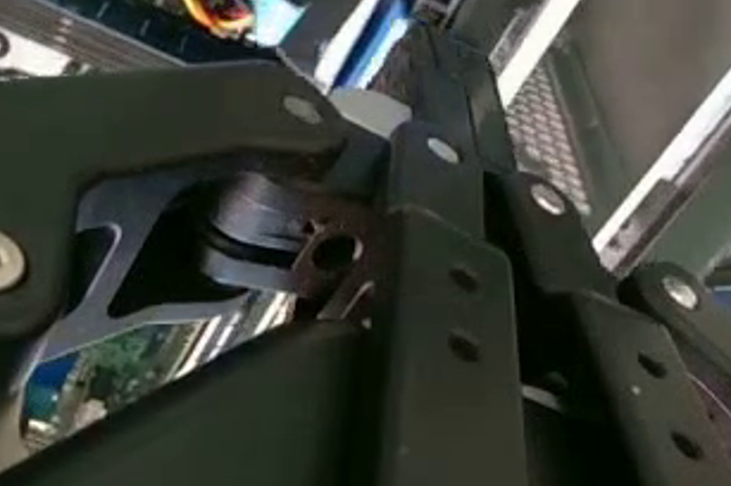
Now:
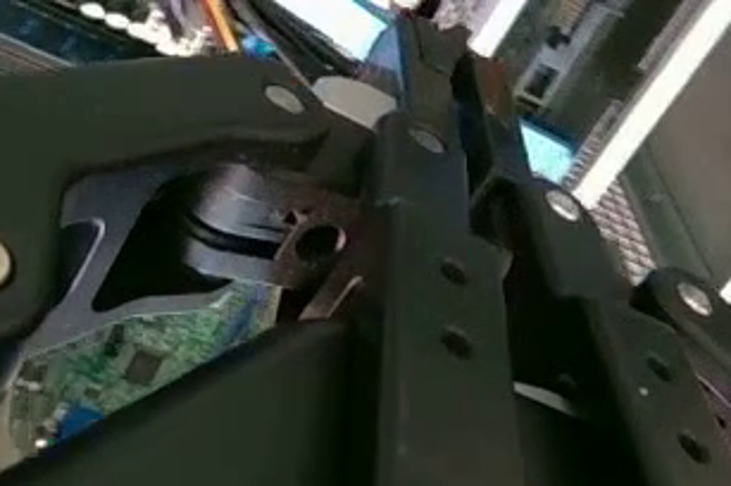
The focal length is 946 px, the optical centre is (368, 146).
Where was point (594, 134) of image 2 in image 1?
[501, 44]
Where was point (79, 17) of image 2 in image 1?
out of view
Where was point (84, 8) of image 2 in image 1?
out of view
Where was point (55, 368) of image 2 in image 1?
hidden
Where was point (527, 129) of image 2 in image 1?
hidden
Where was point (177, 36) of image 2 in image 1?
out of view
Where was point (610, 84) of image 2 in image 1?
out of view
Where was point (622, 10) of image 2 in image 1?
out of view
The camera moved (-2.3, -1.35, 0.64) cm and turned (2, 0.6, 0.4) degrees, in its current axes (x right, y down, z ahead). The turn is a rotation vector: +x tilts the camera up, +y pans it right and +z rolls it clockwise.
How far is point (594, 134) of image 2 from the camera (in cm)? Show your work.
Match in image 1: (501, 44)
Lens distortion: small
Corrected for the turn = (501, 44) rotated by (-2, -0.6, -0.4) degrees = (490, 77)
Disparity in x = 490 - 594 = -104 px
Pixels from centre = 490 - 368 = 122 px
Depth = (focal length · move right - pixels from centre · move ahead) / disparity = (946 · (-2.3) - 122 · 0.64) / (-104) = (-2175.8 - 78.08) / (-104) = -2253.88 / (-104) = 21.7 cm
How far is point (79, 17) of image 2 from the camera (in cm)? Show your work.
Match in image 1: out of view, so can't triangulate
Depth by eye ≈ 33.9 cm
